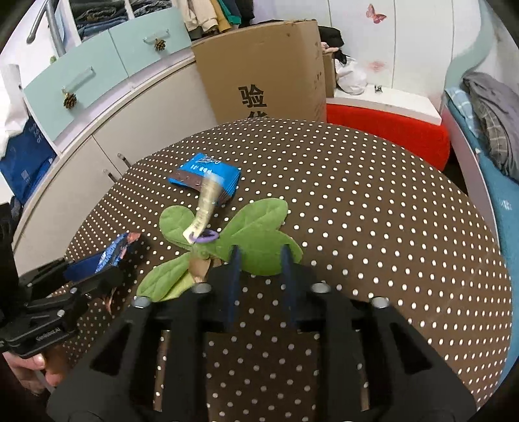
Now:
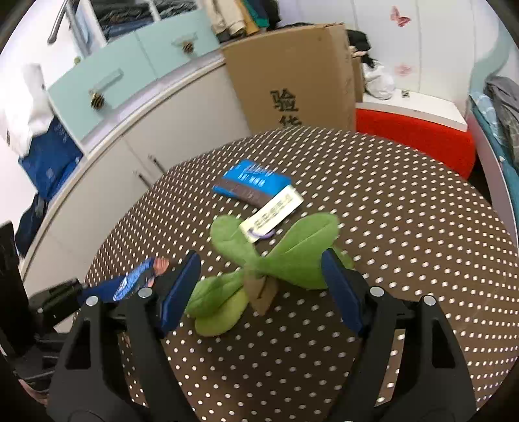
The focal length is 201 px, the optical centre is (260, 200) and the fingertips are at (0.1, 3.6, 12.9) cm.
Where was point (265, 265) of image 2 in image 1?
[210, 248]
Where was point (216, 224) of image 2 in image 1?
[164, 214]
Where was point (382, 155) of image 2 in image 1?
[348, 144]
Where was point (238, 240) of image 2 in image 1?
[183, 227]
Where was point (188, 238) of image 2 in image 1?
[144, 230]
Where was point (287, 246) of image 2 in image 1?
[233, 230]
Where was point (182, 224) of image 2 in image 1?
[139, 216]
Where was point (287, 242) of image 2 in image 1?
[233, 226]
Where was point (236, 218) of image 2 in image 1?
[187, 207]
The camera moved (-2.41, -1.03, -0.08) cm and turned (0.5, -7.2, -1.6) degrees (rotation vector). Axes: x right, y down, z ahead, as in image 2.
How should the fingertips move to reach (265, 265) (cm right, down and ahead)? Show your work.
Match in image 1: (210, 248)
Lens distortion: too large to triangulate
Depth ≈ 13.8 cm
Right of the camera = (x − centre x) × depth / focal length = (265 − 260) × 13.8 / 201 = 0.3 cm
Down from the camera = (y − centre y) × depth / focal length = (265 − 200) × 13.8 / 201 = 4.5 cm
From the fingertips = (right, down, depth) − fingertips = (0.3, 4.5, 13.8) − (0.1, 3.6, 12.9) = (0.2, 0.9, 0.9) cm
Between the fingers? maybe
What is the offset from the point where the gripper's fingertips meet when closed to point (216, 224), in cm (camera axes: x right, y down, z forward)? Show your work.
Match in image 1: (164, 214)
Lens distortion: too large to triangulate
Depth ≈ 18.3 cm
Right of the camera = (x − centre x) × depth / focal length = (216 − 260) × 18.3 / 201 = -4.0 cm
Down from the camera = (y − centre y) × depth / focal length = (224 − 200) × 18.3 / 201 = 2.2 cm
From the fingertips = (right, down, depth) − fingertips = (-4.0, 2.2, 18.3) − (0.1, 3.6, 12.9) = (-4.1, -1.4, 5.4) cm
Between the fingers? no
